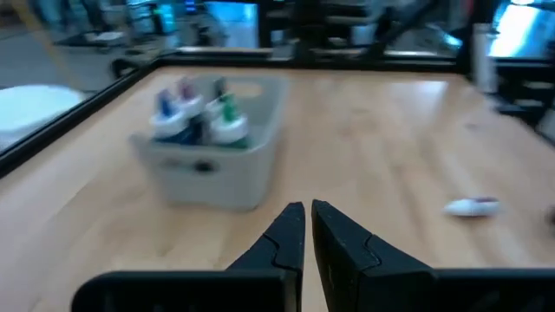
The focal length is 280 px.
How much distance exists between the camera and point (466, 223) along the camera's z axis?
28.1 centimetres

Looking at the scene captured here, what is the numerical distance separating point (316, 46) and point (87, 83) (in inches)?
119.58

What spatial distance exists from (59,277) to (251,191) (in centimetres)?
18.0

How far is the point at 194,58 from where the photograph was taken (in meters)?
0.708

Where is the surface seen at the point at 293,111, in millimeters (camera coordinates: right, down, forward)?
(24, -84, 494)

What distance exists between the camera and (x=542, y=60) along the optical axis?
65.2cm

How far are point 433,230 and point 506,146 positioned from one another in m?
0.230

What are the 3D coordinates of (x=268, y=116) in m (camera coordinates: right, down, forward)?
(-0.017, -0.064, 0.422)

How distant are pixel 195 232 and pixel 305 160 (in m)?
0.167

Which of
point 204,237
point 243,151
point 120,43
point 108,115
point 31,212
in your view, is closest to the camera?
point 243,151

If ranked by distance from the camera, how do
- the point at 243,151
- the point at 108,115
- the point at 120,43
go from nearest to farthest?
the point at 243,151
the point at 108,115
the point at 120,43

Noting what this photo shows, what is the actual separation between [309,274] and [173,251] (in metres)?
0.126

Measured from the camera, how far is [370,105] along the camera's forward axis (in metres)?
0.510

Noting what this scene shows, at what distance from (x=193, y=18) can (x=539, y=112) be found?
3429 mm

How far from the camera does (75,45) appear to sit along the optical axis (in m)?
3.902

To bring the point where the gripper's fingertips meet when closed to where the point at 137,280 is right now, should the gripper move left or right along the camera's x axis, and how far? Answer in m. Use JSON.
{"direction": "left", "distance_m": 0.028}

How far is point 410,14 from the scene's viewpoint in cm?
62.4

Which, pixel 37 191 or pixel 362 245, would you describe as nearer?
pixel 362 245

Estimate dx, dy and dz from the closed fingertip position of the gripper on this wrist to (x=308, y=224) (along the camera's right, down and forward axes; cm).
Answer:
(1.8, 4.6, 17.3)

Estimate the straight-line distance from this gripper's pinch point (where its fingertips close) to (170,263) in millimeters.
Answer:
190

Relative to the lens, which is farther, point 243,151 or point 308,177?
point 308,177

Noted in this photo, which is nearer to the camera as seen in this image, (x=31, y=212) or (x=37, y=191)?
(x=31, y=212)

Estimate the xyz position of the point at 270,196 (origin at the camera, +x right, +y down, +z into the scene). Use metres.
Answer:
(-0.011, 0.042, 0.318)

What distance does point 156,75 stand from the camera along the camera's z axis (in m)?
0.653

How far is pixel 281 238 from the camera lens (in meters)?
0.073

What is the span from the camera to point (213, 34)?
3242mm

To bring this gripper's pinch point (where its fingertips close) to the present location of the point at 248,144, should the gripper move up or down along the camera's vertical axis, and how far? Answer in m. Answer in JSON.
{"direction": "up", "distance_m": 0.033}
